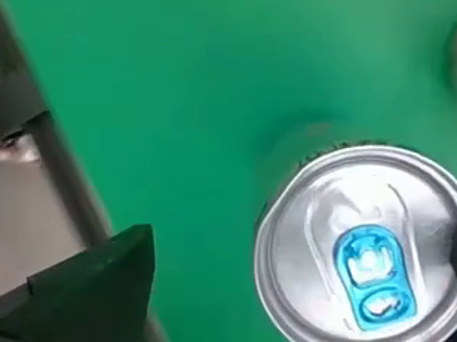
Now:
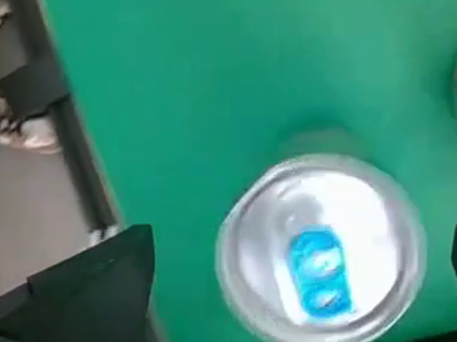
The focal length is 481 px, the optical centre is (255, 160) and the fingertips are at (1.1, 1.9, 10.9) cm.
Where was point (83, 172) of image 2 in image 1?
[70, 187]
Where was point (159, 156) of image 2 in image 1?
[149, 160]
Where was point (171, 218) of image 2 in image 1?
[166, 225]
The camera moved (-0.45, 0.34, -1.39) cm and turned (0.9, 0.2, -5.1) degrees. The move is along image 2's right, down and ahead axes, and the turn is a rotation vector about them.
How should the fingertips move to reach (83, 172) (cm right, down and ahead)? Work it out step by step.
In image 1: (70, 187)
Lens distortion: small
Corrected for the turn = (70, 187) rotated by (-0.9, -0.2, 5.1) degrees = (66, 178)
Disparity in x = 66 - 83 = -17 px
Pixels from centre = 66 - 255 = -189 px
Depth = (focal length · move right - pixels from centre · move ahead) / disparity = (481 · (-0.45) - (-189) · (-1.39)) / (-17) = (-216.45 - 262.71) / (-17) = -479.16 / (-17) = 28.2 cm
Right of the camera = (x - centre x) · depth / focal length = (83 - 255) · 28.2 / 481 = -10.1 cm
Down from the camera = (y - centre y) · depth / focal length = (172 - 160) · 28.2 / 481 = 0.7 cm
From the fingertips = (right, down, depth) - fingertips = (-10.1, 0.7, 28.2) - (1.1, 1.9, 10.9) = (-11.2, -1.2, 17.3) cm
Between the fingers? no
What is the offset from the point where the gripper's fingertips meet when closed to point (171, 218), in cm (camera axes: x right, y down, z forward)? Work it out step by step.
In image 1: (166, 225)
Lens distortion: small
Corrected for the turn = (166, 225) rotated by (-0.9, -0.2, 5.1) degrees = (158, 224)
Disparity in x = 158 - 171 = -13 px
Pixels from centre = 158 - 255 = -97 px
Depth = (focal length · move right - pixels from centre · move ahead) / disparity = (481 · (-0.45) - (-97) · (-1.39)) / (-13) = (-216.45 - 134.83) / (-13) = -351.28 / (-13) = 27.0 cm
Right of the camera = (x - centre x) · depth / focal length = (171 - 255) · 27.0 / 481 = -4.7 cm
Down from the camera = (y - centre y) · depth / focal length = (218 - 160) · 27.0 / 481 = 3.3 cm
From the fingertips = (right, down, depth) - fingertips = (-4.7, 3.3, 27.0) - (1.1, 1.9, 10.9) = (-5.8, 1.4, 16.1) cm
Between the fingers? no
